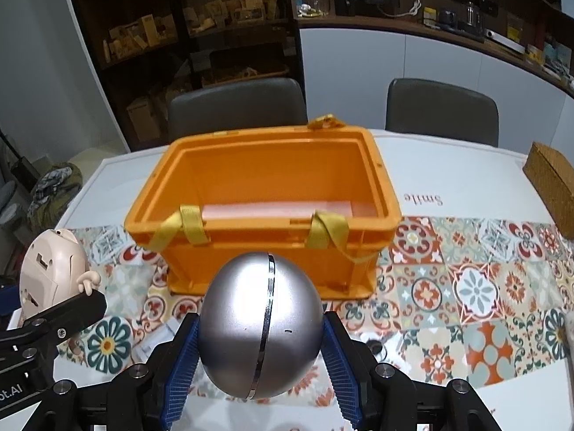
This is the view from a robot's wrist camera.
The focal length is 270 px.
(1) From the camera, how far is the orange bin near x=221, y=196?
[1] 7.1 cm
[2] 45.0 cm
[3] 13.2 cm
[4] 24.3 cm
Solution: 2
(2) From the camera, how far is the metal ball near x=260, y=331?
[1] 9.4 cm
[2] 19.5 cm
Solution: 1
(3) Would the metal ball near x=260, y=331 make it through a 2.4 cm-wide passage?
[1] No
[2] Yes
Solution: 1
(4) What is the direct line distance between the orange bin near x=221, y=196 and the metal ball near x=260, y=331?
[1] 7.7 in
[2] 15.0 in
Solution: 2
